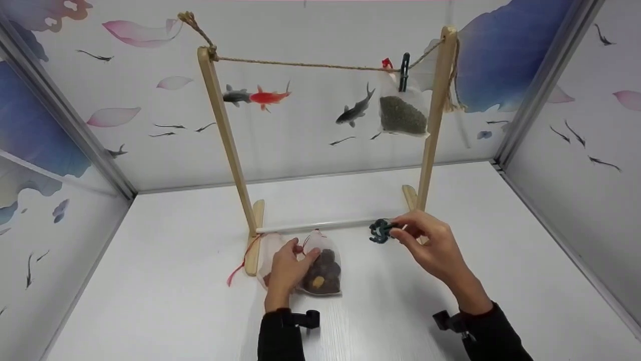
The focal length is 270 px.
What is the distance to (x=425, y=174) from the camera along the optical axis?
1.865 feet

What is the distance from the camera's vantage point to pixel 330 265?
0.601 m

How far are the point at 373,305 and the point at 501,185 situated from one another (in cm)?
52.0

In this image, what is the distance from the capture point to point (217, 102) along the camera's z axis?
398 mm

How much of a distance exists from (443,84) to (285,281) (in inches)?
17.26

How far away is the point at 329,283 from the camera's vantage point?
0.566 metres

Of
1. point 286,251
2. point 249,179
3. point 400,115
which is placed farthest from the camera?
point 249,179

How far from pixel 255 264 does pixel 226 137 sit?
0.322 meters

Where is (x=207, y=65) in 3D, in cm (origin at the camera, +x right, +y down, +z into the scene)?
(-14.5, -15.2, 35.6)

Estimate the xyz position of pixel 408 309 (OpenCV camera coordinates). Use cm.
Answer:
(18.8, 26.2, 54.0)

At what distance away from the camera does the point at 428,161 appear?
53.1cm

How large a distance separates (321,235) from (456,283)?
1.007 feet

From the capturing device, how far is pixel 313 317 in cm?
49.2

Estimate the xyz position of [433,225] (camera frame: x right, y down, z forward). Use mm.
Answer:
(185, 72, 417)

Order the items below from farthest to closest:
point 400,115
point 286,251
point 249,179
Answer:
point 249,179
point 286,251
point 400,115

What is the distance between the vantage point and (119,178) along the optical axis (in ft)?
2.654

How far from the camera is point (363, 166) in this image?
0.845 meters

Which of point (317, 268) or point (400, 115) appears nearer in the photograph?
point (400, 115)

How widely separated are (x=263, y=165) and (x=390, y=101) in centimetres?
49.4

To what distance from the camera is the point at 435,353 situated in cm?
48.3

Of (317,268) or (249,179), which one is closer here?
(317,268)

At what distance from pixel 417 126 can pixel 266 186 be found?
0.522 metres
